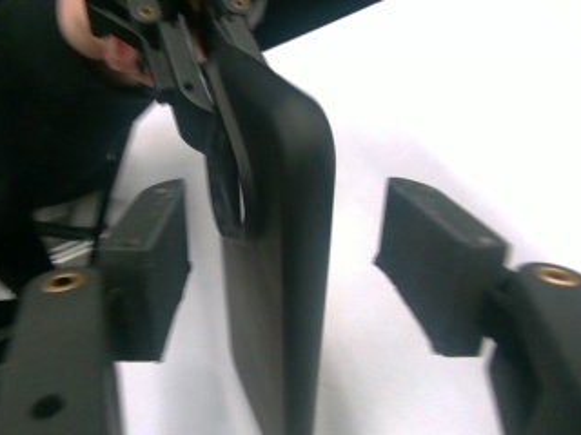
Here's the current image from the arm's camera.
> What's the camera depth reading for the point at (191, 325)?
26.1 cm
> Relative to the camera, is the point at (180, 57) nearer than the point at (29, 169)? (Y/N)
Y
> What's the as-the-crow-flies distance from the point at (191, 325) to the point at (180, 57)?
18.9 cm
